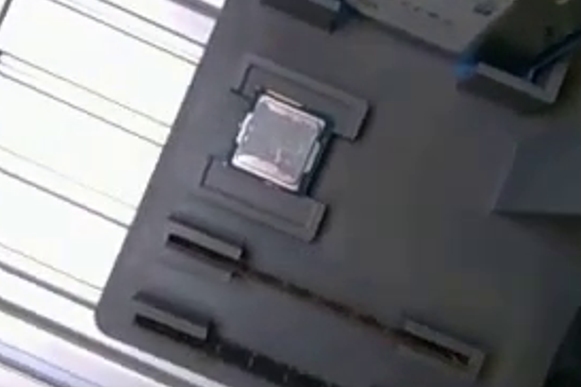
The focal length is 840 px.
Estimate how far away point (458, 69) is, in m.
0.367
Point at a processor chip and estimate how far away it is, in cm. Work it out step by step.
Pixel: (281, 139)
Opposite edges: (241, 124), (316, 159)
Size in pixels = sqrt((316 - 241)^2 + (159 - 124)^2) = 83 px
Real size ≈ 3.5 cm
Distance from the camera = focal length * real size / size in pixels = 840 * 3.5 / 83 = 35.4 cm
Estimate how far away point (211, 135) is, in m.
0.364
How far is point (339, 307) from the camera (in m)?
0.367
